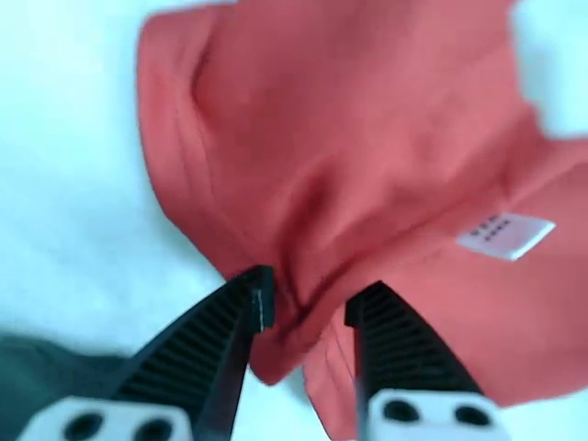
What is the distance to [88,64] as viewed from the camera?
0.123 meters

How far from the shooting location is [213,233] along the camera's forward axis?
0.145m

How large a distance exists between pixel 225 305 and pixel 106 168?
0.065 metres

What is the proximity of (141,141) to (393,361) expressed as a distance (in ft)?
0.328

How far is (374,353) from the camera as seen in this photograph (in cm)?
9.3

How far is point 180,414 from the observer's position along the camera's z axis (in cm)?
7.3

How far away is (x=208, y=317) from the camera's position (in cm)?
10.5

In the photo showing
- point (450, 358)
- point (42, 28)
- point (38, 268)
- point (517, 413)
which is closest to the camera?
point (450, 358)

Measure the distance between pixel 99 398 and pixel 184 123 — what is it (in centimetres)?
8.5

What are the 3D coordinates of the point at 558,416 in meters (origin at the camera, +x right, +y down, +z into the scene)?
(0.131, 0.096, 0.204)

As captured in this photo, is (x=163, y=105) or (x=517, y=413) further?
(x=517, y=413)

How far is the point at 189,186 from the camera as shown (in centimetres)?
14.0

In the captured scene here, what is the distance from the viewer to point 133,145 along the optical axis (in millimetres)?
134

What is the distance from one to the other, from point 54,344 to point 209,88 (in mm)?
122

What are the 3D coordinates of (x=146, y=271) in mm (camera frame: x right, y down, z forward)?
(-55, 19, 156)

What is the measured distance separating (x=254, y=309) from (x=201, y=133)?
60 mm

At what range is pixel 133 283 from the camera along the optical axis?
6.21 inches

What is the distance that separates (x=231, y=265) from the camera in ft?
0.486

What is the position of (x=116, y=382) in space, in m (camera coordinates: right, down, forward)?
(-0.035, 0.032, 0.082)

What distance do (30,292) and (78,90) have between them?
82 mm

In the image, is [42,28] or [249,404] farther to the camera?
[249,404]

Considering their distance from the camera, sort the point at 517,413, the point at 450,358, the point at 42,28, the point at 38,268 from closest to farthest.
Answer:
the point at 450,358
the point at 42,28
the point at 38,268
the point at 517,413

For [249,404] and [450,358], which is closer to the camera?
[450,358]
